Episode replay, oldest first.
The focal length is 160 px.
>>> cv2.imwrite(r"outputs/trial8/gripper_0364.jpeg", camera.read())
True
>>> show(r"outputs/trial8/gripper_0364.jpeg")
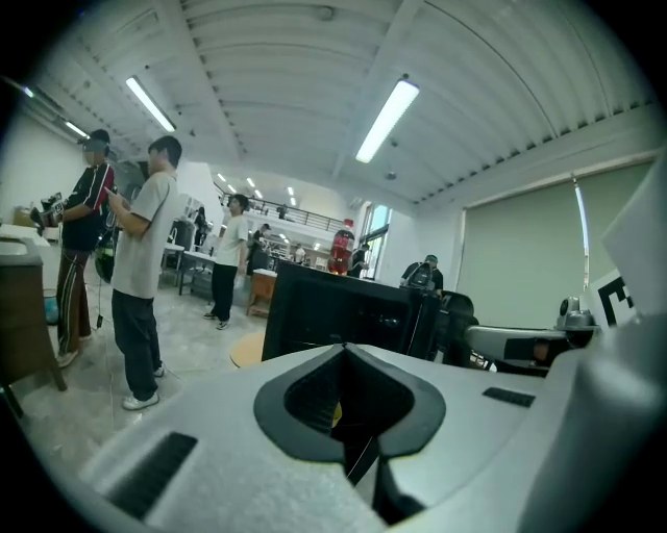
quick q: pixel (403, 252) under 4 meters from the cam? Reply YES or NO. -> YES.
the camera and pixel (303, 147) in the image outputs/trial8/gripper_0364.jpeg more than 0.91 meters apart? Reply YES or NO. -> YES.
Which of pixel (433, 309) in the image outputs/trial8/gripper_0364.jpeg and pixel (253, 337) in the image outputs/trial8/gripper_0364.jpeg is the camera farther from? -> pixel (253, 337) in the image outputs/trial8/gripper_0364.jpeg
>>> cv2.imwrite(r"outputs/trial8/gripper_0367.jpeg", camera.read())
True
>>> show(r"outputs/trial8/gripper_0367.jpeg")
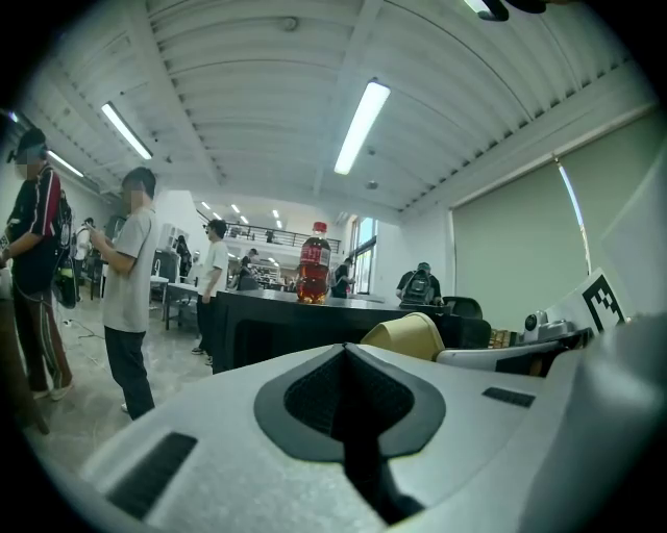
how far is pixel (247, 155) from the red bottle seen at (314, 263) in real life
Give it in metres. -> 2.63
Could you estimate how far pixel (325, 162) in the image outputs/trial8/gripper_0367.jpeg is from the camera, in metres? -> 1.95
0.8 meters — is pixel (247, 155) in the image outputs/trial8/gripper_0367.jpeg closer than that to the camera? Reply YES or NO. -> NO.
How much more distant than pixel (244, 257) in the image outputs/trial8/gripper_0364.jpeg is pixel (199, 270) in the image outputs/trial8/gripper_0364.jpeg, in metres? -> 0.56
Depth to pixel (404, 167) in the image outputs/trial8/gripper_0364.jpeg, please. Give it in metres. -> 2.10
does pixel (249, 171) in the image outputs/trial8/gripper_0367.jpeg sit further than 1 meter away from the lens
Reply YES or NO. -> YES.
